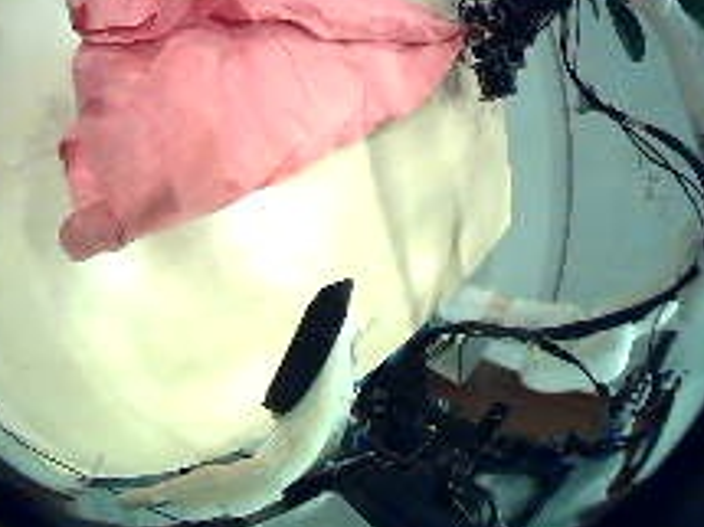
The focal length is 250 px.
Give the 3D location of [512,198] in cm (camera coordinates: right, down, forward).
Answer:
(78.0, -25.0, 107.2)

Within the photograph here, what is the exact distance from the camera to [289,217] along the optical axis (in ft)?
0.812

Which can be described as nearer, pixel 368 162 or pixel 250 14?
pixel 250 14

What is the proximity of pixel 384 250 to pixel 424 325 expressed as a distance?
0.982 ft

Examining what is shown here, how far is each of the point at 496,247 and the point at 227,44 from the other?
4.776 ft

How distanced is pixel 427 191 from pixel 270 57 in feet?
1.008

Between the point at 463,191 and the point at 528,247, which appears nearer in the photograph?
the point at 463,191

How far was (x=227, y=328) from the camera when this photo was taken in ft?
0.808

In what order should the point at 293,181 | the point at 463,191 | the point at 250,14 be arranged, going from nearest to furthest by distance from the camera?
the point at 250,14 → the point at 293,181 → the point at 463,191

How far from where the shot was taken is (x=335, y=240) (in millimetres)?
294

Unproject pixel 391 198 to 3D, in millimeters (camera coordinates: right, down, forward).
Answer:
(55, -86, 333)

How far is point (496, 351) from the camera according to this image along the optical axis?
1.574 metres

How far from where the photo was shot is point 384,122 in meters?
0.282

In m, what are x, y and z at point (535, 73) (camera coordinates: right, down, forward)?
(0.790, -0.660, 0.669)

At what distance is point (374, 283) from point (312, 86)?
0.266 meters

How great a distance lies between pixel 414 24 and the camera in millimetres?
224

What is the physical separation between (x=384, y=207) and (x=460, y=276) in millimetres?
305

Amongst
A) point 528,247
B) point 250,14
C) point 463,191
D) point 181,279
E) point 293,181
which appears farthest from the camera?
point 528,247

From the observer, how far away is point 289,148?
18.4 cm

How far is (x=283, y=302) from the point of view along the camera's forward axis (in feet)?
0.911

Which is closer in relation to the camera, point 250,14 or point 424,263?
point 250,14

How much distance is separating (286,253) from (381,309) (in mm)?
189

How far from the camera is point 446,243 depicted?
46.7cm
